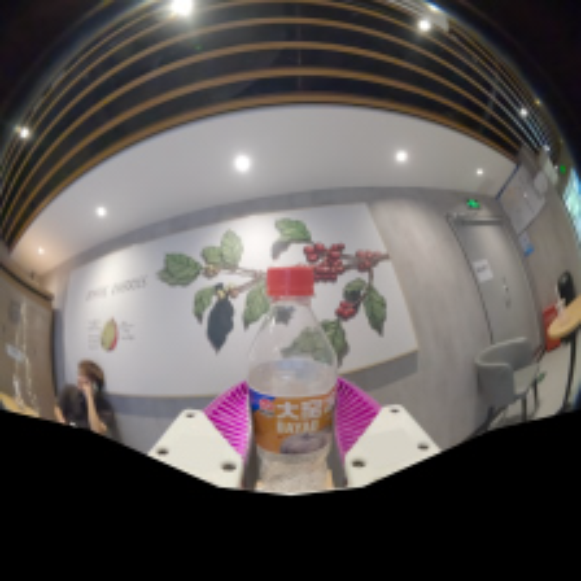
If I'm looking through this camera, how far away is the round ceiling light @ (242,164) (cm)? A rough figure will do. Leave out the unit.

142

